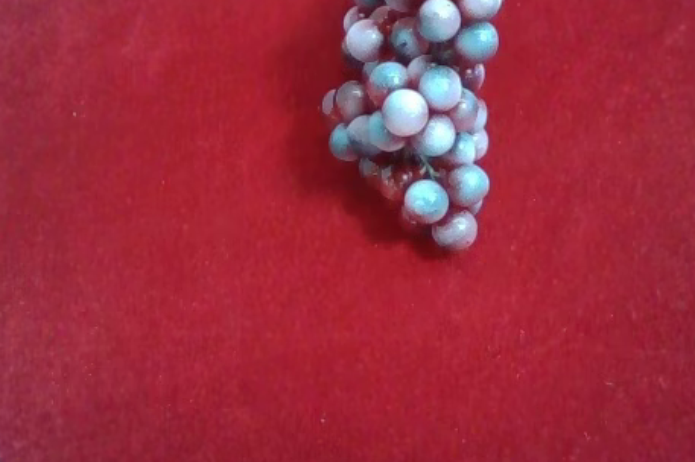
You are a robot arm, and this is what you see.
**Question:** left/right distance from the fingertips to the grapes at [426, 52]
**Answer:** right: 34 mm

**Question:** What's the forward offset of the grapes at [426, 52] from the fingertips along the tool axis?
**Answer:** about 285 mm

